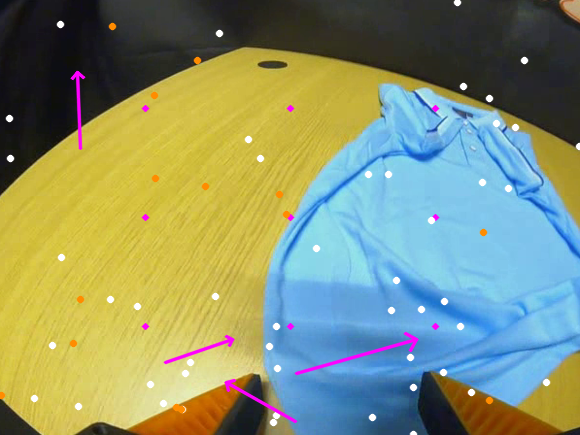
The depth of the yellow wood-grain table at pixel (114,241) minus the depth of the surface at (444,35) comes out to -211 mm.
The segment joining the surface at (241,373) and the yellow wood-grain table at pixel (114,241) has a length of 150 mm.
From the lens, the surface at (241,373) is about 154 mm away.
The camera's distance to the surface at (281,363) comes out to 158 mm.
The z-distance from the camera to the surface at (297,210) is 245 mm.
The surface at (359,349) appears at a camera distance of 164 mm.
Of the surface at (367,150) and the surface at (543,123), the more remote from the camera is the surface at (543,123).
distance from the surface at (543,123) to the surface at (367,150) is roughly 483 mm
